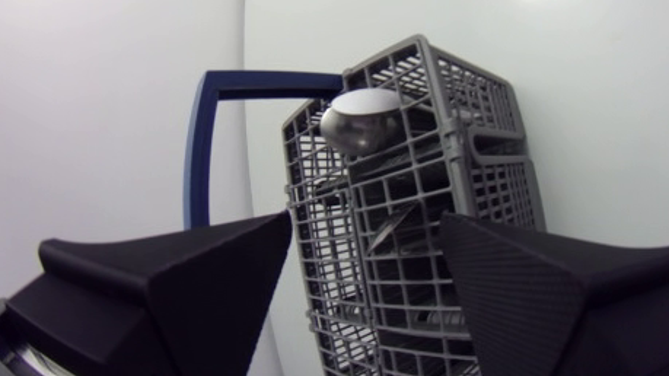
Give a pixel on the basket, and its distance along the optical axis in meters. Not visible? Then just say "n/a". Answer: x=496, y=175, 0.171 m
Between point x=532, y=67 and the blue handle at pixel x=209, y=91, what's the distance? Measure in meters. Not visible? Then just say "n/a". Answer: 0.222 m.
